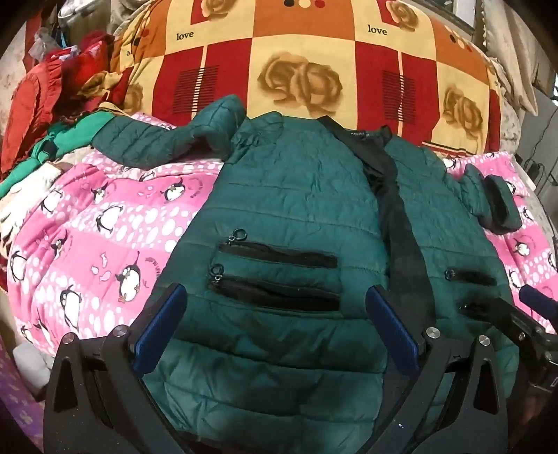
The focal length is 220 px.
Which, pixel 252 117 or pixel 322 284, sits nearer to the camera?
pixel 322 284

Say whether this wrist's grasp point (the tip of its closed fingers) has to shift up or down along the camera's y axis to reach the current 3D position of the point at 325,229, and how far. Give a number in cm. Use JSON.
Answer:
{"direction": "up", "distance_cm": 3.5}

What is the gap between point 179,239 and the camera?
0.204 m

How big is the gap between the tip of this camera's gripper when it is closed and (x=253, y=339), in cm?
5.1

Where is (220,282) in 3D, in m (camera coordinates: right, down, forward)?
(-0.047, 0.045, 0.174)

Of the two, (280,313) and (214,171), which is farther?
(214,171)

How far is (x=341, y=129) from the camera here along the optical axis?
0.397 meters

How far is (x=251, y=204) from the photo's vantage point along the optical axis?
0.235m

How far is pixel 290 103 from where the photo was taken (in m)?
0.436

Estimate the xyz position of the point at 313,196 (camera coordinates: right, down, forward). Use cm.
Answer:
(4.4, -3.8, 24.9)

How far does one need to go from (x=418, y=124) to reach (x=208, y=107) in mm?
504

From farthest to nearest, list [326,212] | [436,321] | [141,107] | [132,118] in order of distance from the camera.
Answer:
1. [141,107]
2. [132,118]
3. [326,212]
4. [436,321]

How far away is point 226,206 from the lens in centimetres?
23.2

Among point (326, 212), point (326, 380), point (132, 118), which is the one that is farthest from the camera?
point (132, 118)

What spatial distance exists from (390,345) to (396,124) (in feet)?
1.756

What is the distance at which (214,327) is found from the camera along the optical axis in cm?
14.9

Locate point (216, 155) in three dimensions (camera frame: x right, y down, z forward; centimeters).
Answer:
(-9.9, -12.1, 33.4)

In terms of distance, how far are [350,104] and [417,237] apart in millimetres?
367

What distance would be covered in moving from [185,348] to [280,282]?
0.096 meters

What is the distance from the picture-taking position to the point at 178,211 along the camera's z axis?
9.67 inches

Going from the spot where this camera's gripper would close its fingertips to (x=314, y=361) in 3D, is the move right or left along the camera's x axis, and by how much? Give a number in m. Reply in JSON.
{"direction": "right", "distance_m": 0.027}

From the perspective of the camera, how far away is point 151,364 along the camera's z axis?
63mm

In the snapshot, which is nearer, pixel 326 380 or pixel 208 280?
pixel 326 380

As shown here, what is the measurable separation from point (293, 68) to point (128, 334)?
1.802ft

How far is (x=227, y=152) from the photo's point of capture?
0.284 metres

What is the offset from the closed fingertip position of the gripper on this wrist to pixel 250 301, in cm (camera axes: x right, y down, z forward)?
(-2.0, 2.3, 3.4)

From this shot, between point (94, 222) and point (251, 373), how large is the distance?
0.968 feet
